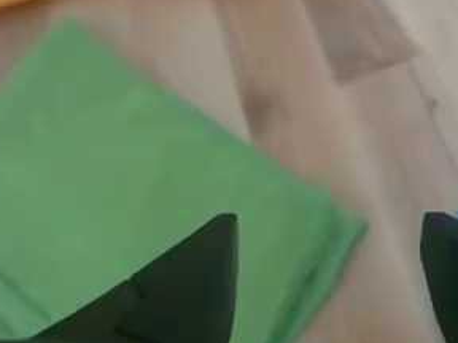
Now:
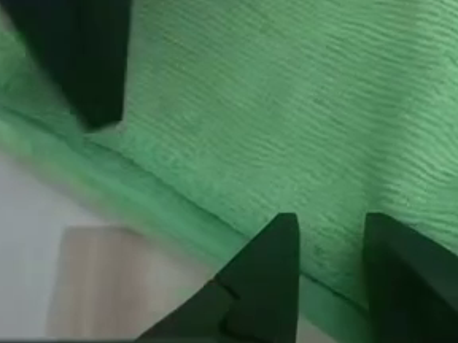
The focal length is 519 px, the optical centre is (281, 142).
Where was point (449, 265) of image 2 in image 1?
on the gripper
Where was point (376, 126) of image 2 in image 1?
out of view
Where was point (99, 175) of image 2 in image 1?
out of view
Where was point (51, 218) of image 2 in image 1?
out of view
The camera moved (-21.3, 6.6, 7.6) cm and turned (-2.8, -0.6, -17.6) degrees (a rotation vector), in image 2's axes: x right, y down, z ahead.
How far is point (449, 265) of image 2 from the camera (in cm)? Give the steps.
In image 1: it moves with the camera, so can't triangulate
Depth ≈ 7.9 cm
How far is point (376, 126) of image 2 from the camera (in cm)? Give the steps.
In image 1: out of view, so can't triangulate
Depth ≈ 12.8 cm
